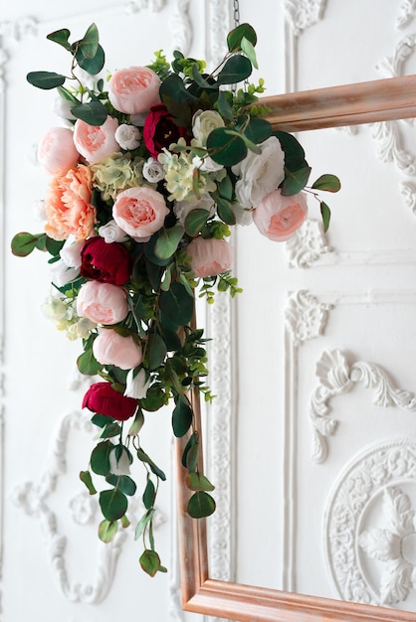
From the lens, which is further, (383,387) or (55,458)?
(55,458)

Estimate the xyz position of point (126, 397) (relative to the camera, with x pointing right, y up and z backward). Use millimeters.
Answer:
(-113, -121, -936)

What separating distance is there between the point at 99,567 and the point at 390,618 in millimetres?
699

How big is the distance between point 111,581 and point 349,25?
3.96ft

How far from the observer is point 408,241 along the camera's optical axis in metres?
1.11

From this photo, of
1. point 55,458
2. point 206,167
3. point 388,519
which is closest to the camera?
point 206,167

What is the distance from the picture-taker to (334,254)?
3.82ft

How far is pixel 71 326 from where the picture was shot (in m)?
0.98

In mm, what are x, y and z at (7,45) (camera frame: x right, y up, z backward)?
(-454, 603, -1528)

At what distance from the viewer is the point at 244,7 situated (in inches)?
51.3

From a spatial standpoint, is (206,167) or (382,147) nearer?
(206,167)

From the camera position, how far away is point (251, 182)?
0.85 metres

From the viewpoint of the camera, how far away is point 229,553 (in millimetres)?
1291

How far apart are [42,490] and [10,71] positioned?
3.10 feet

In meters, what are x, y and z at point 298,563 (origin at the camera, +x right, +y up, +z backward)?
(0.16, -0.45, -1.21)

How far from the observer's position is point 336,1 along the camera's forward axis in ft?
4.04

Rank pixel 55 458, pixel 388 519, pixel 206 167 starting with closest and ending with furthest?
pixel 206 167
pixel 388 519
pixel 55 458

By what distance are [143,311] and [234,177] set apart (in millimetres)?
218

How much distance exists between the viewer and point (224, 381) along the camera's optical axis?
1288 millimetres

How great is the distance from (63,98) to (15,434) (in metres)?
0.87

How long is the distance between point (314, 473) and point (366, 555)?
159 millimetres

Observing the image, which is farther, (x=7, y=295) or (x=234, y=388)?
(x=7, y=295)

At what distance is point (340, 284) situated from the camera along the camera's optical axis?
1162 mm
